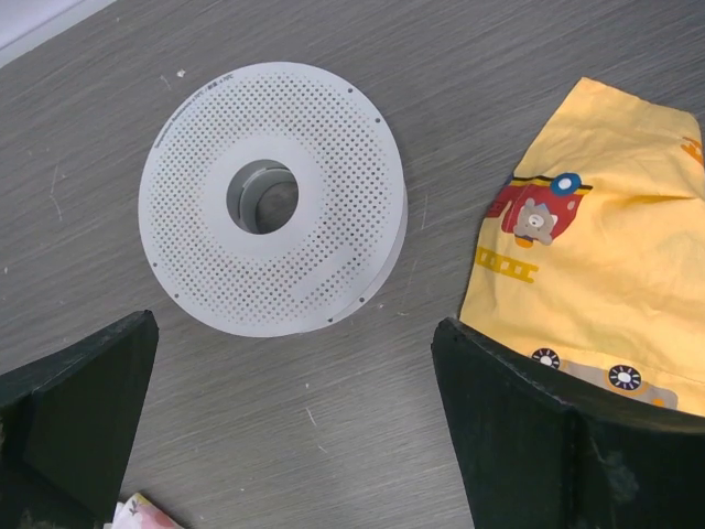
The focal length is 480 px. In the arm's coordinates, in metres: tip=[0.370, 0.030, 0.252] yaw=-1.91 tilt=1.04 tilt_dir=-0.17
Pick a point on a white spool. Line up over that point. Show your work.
White spool: pixel (277, 123)
Going straight down, the gripper lands at: (377, 335)
Offset right in the picture ≈ -0.060 m
Offset up in the picture ≈ 0.149 m
Picture right, in the arm's axes = (cos(yaw), sin(yaw)) = (cos(-1.91), sin(-1.91)) = (-0.333, -0.943)
Picture up, in the arm's axes = (-sin(yaw), cos(yaw)) = (0.943, -0.333)
Move = offset right × picture right + offset up × picture up = -0.060 × (-0.333, -0.943) + 0.149 × (0.943, -0.333) = (0.160, 0.007) m
Goal = tip + move = (0.370, 0.030) + (0.160, 0.007) = (0.530, 0.037) m
Length of the move = √(0.160² + 0.007²) = 0.160 m
Already lined up (within 0.02 m)? 0.160 ≥ 0.02, so no
